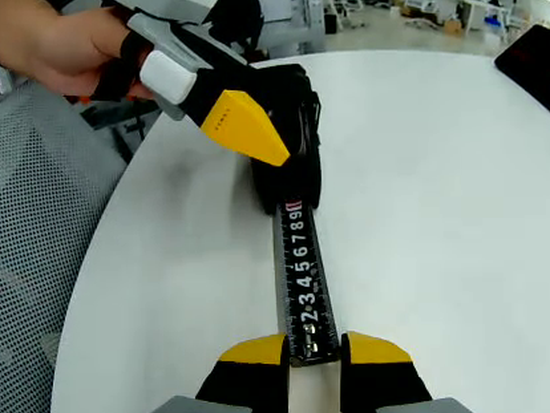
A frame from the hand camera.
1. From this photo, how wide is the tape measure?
2.6 centimeters
